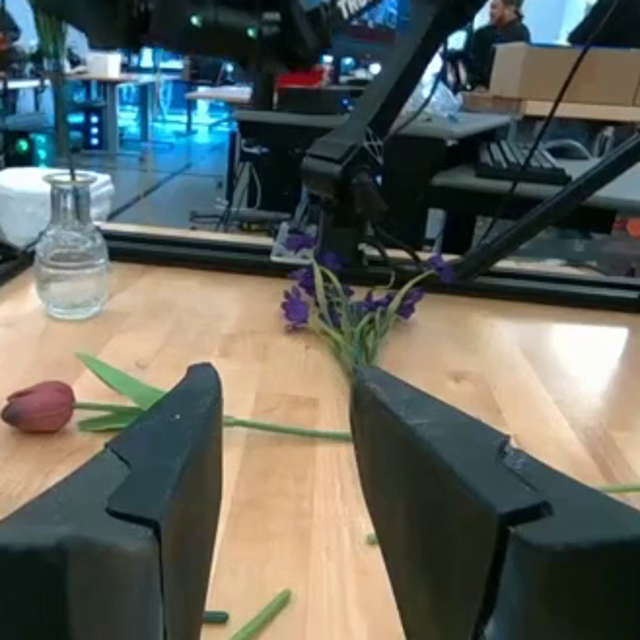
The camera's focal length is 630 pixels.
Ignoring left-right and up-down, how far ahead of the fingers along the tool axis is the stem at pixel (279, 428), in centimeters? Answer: 27.9 centimeters
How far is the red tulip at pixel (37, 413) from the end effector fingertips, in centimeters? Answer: 33.4 centimeters
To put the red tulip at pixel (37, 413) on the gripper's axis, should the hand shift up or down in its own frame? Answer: Down
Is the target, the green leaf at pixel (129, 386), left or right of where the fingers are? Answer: Left
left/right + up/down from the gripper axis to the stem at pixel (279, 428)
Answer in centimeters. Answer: Right: 2.2 centimeters, down: 17.7 centimeters
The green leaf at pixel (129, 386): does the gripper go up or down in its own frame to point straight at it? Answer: Down
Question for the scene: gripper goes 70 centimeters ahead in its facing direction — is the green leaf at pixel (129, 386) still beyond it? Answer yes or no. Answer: No
